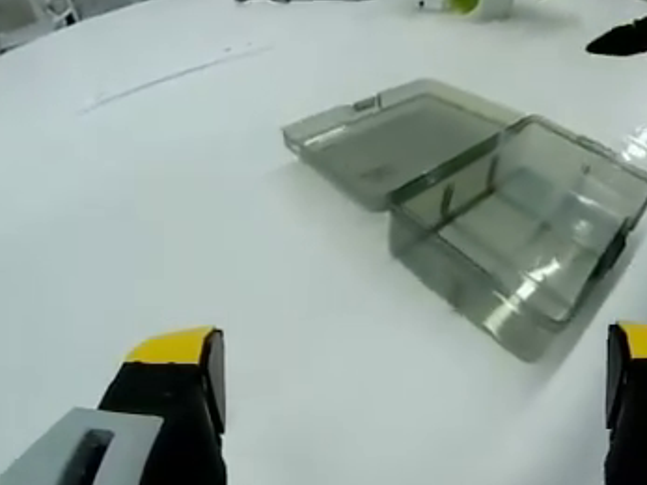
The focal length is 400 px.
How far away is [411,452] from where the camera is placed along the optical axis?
6.28 inches

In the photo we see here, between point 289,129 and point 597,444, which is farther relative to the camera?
point 289,129

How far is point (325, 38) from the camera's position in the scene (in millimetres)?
516

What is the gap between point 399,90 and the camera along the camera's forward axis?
12.84 inches

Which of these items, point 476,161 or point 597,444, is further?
point 476,161

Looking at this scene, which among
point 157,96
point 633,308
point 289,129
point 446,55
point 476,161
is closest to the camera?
point 633,308

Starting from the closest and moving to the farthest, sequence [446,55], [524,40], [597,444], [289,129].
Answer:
[597,444] → [289,129] → [446,55] → [524,40]

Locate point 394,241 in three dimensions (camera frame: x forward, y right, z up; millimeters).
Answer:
(227, 41, 0)

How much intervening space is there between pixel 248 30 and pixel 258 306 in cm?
50.5

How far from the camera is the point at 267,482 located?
0.155m

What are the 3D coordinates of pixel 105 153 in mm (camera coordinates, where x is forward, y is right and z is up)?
(334, -216, 71)

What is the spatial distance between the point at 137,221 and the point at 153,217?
0.014m

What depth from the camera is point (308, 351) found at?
0.200 m

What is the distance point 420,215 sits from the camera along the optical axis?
236 millimetres

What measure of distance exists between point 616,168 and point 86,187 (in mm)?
424

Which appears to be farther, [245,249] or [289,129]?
[289,129]

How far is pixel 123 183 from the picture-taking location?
0.987ft

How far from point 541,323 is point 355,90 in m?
0.321

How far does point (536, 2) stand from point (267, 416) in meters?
1.014

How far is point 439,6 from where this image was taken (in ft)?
2.121

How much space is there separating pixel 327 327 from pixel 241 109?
0.839 feet

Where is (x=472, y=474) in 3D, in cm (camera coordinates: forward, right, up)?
(14.7, 5.8, -10.9)

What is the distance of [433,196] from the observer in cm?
23.7
